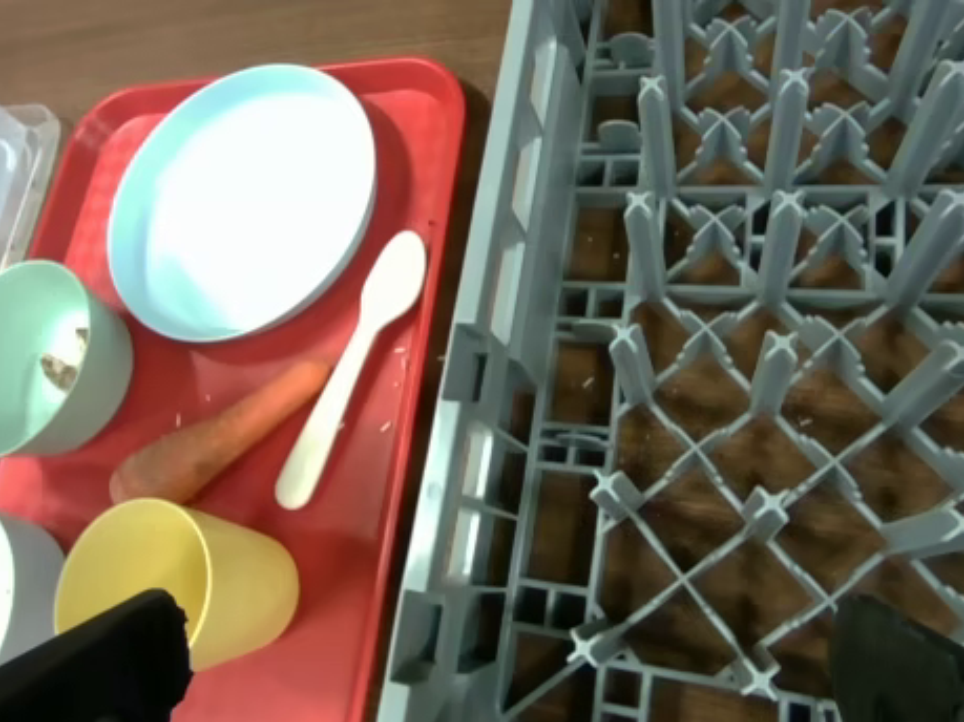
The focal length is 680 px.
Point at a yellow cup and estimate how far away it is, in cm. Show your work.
Position in the image: (156, 544)
Edges: (69, 554), (291, 617)
Size in pixels = √((291 − 69)² + (617 − 554)²) = 231 px
Real size ≈ 9.9 cm
Distance from the camera = focal length × real size ÷ size in pixels = 680 × 9.9 ÷ 231 = 29.1 cm
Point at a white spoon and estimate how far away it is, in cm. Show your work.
Position in the image: (393, 284)
Edges: (282, 507), (417, 238)
Size in pixels = √((417 − 282)² + (507 − 238)²) = 301 px
Real size ≈ 15.8 cm
Distance from the camera = focal length × real size ÷ size in pixels = 680 × 15.8 ÷ 301 = 35.7 cm
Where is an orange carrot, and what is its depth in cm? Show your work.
Position in the image: (183, 460)
Edges: (117, 503), (326, 378)
Size in pixels = √((326 − 117)² + (503 − 378)²) = 244 px
Real size ≈ 12.3 cm
Distance from the camera = focal length × real size ÷ size in pixels = 680 × 12.3 ÷ 244 = 34.3 cm
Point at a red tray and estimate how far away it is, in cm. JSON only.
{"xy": [276, 702], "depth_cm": 32.7}
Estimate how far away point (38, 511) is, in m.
0.403
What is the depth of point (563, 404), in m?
0.326
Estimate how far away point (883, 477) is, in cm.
28.2
